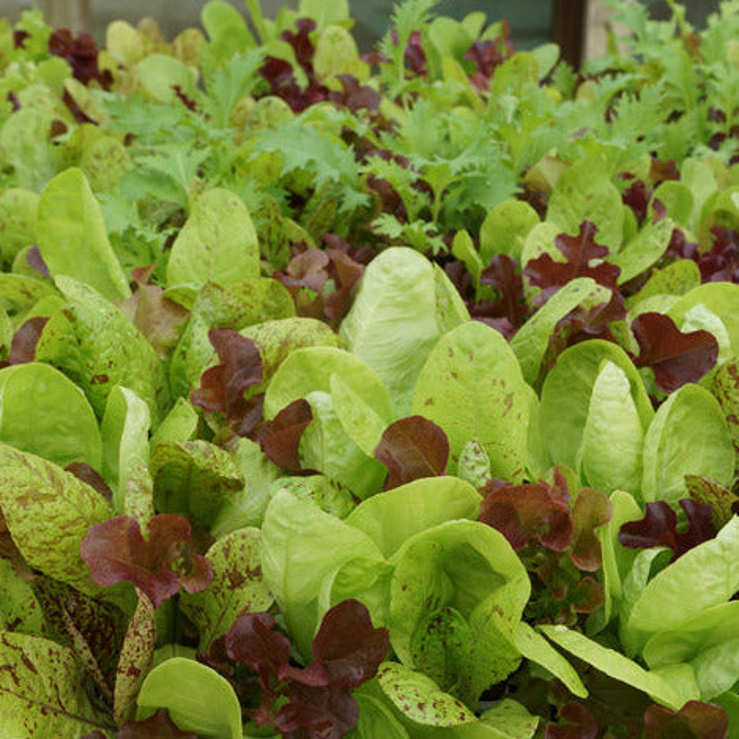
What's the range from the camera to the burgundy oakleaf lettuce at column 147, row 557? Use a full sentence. From the viewpoint of this photo, the burgundy oakleaf lettuce at column 147, row 557 is 69.8 cm away.
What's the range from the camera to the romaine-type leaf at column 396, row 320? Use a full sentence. From the viewpoint of this photo, the romaine-type leaf at column 396, row 320 is 86.1 cm away.
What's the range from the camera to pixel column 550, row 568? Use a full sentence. From the viewpoint of this photo, pixel column 550, row 568 is 72.5 cm away.
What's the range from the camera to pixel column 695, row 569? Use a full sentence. From the viewpoint of this photo, pixel column 695, row 569 is 69.1 cm away.
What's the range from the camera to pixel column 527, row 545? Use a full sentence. From the viewpoint of this photo, pixel column 527, row 545 is 72.7 cm away.
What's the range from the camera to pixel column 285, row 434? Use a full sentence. From the viewpoint of this photo, pixel column 285, row 434 is 75.5 cm away.
